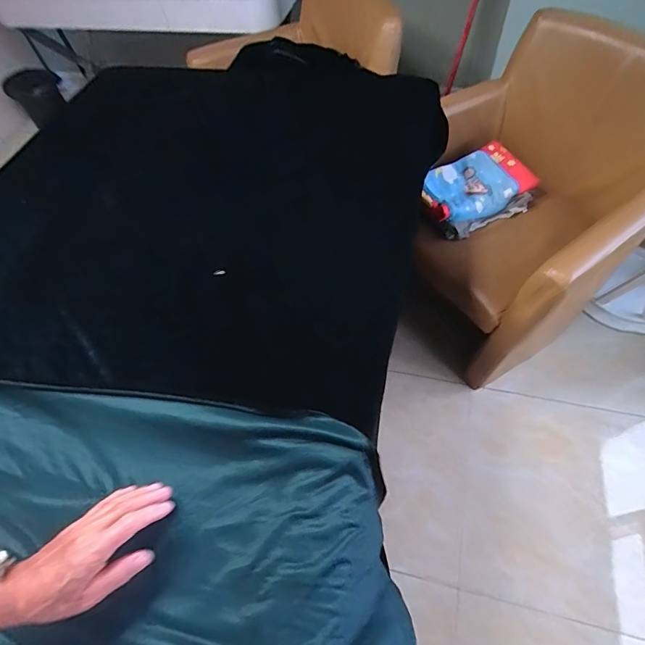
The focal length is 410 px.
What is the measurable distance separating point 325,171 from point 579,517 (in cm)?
123.6

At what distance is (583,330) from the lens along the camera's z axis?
55.92 inches

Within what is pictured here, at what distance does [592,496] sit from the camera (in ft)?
3.883

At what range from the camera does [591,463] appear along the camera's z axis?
1219 millimetres

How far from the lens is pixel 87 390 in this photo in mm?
614

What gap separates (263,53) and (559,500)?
1597mm

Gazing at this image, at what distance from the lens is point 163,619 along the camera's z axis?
468 mm

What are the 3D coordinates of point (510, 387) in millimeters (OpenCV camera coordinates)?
(627, 216, 1356)

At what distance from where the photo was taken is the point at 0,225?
87.5cm

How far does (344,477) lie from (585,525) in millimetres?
1015

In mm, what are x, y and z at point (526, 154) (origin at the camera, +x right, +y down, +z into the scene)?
(627, -518, 1250)

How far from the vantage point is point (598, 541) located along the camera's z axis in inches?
44.19

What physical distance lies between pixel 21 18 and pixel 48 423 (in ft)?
6.885

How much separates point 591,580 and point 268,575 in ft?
3.480

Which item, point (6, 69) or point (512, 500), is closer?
point (512, 500)

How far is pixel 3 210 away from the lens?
0.895 meters

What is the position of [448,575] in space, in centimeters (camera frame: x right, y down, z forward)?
(34.2, 68.7, 110.7)

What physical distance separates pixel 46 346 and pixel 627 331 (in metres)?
1.685

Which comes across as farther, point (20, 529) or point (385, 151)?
point (385, 151)

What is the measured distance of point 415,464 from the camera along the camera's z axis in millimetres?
1260

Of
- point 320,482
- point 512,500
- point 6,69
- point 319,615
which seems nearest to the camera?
point 319,615

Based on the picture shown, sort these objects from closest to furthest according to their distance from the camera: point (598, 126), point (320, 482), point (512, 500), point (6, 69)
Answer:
point (320, 482)
point (598, 126)
point (512, 500)
point (6, 69)

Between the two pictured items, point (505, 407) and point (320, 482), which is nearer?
point (320, 482)
